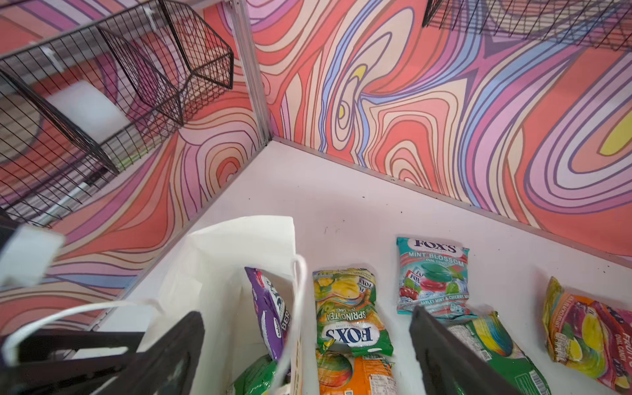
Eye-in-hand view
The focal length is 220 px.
> Does nudging the green packet near (481, 333) on its left side, as the camera sees it, move it farther or closer, relative to the purple packet near (273, 324)? Answer in JSON.
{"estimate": "farther"}
> With x set to the purple packet near (273, 324)'s center column, would img[:, x:] contain the green packet near (481, 333)'s center? Answer in JSON.
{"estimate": "yes"}
> The fruit-print packet near (433, 262) would end up on which side, left or right, if the picture were turned through 180°? Answer in JSON.
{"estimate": "left"}
> Mirror this picture across its vertical midline: is the fruit-print packet near (433, 262) now right or left of centre? Answer in JSON.
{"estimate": "left"}
